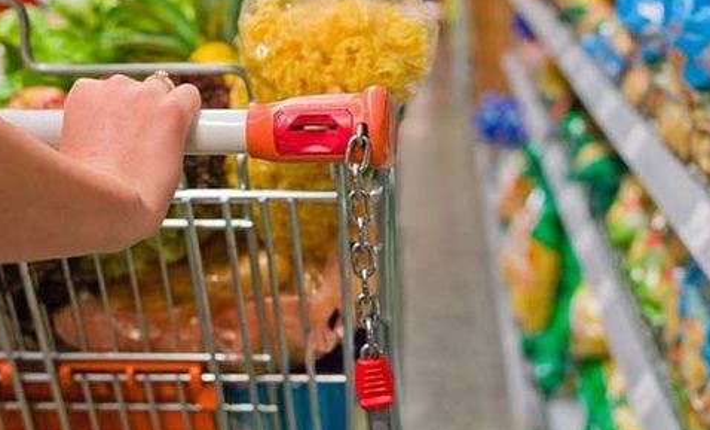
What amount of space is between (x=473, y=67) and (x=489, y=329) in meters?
1.72

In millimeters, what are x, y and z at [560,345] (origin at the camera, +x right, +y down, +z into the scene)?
(453, 288, 2059)

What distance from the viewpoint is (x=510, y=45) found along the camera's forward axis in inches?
152

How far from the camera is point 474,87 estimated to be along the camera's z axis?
13.3 feet

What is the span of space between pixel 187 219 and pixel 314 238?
0.15 m

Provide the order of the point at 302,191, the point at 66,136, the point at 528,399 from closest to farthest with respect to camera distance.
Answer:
1. the point at 66,136
2. the point at 302,191
3. the point at 528,399

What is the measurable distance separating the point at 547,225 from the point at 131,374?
151 cm

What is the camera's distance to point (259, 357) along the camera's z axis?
34.3 inches

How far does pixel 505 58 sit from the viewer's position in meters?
3.58

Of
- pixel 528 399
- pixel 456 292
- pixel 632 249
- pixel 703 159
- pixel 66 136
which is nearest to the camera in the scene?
pixel 66 136

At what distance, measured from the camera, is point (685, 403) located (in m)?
1.18

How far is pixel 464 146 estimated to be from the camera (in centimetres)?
434

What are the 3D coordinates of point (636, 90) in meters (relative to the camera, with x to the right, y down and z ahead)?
(0.46, -0.20, 1.51)

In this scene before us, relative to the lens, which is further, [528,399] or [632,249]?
[528,399]

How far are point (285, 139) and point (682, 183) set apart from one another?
2.24 ft

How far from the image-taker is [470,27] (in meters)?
3.90

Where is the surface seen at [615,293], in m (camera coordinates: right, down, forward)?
(0.43, 0.13, 1.55)

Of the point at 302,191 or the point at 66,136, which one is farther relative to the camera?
the point at 302,191

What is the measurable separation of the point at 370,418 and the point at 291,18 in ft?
1.13

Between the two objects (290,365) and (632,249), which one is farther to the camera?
(632,249)

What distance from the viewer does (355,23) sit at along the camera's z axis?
31.4 inches

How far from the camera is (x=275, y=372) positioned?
90cm

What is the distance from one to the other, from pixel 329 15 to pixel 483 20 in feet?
10.5
